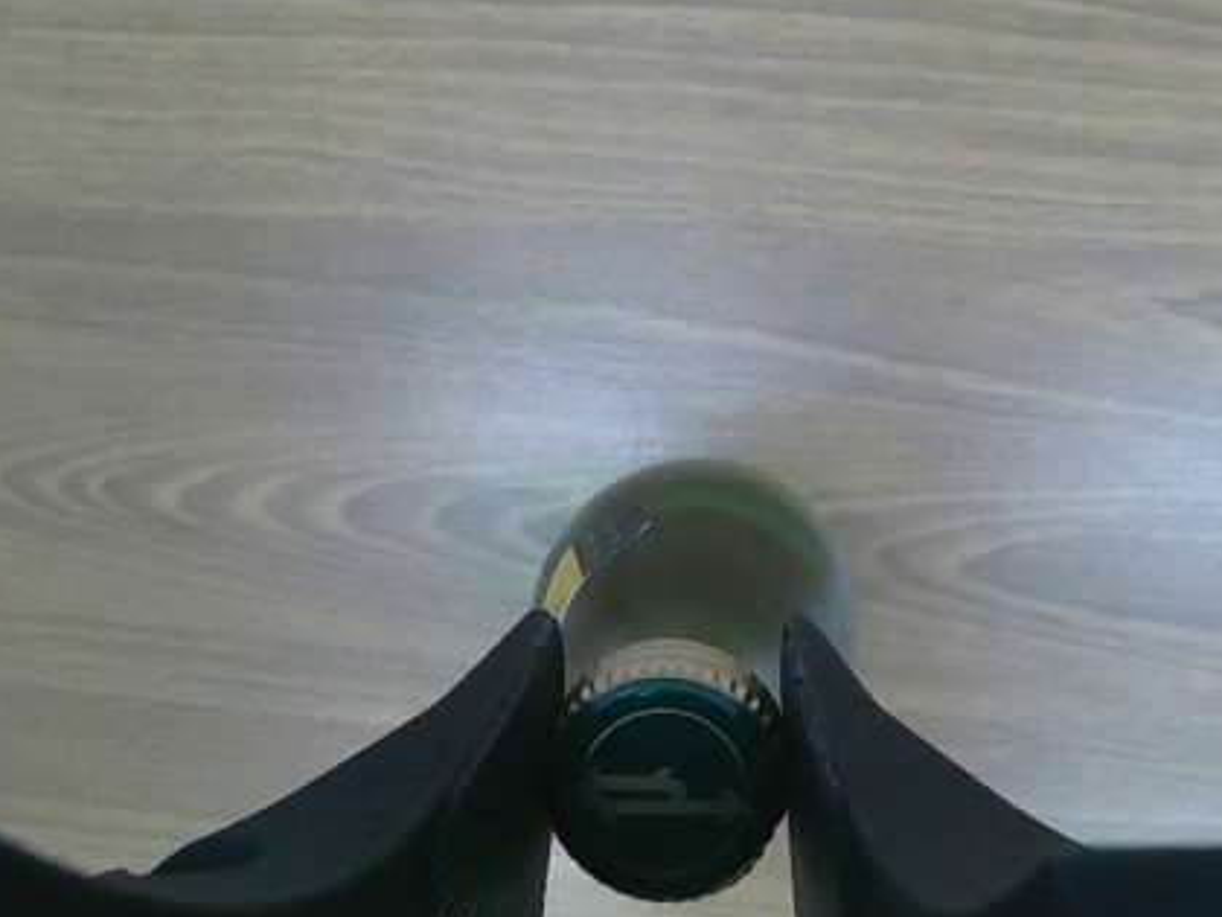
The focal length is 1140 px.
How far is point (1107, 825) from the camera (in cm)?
31.1
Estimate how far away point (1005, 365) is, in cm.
30.7
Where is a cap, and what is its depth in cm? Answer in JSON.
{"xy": [667, 772], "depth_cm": 9.2}
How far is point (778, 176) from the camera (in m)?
0.306
